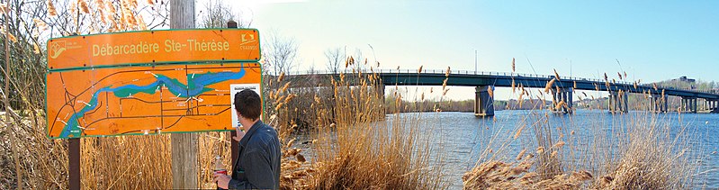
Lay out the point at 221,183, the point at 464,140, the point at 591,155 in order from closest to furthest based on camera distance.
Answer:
1. the point at 221,183
2. the point at 591,155
3. the point at 464,140

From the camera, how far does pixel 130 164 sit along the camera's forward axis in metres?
3.60

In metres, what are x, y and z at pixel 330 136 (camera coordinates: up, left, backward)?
(-0.40, 0.28, -5.03)

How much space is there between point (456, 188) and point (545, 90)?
1.54m

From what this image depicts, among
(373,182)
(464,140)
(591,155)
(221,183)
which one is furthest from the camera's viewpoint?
(464,140)

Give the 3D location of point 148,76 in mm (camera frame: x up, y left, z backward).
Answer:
(110, 1290, -3211)

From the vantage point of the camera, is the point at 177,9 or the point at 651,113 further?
the point at 651,113

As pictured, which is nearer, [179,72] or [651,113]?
[179,72]

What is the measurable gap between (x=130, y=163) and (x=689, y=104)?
77005 mm

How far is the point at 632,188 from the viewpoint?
6027 millimetres

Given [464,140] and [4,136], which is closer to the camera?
[4,136]

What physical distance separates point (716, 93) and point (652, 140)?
63272mm

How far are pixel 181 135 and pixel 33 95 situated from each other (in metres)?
2.23

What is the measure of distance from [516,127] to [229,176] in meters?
3.54

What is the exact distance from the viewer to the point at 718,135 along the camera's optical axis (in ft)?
70.4

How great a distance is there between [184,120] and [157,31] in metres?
0.55

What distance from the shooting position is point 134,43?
10.5ft

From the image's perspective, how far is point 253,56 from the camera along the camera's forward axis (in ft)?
10.9

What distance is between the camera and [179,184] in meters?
3.17

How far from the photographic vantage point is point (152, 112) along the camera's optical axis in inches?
126

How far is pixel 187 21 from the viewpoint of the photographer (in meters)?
3.22

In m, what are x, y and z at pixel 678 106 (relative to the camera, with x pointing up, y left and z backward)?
(-0.17, -4.57, -7.53)

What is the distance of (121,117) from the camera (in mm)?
3219
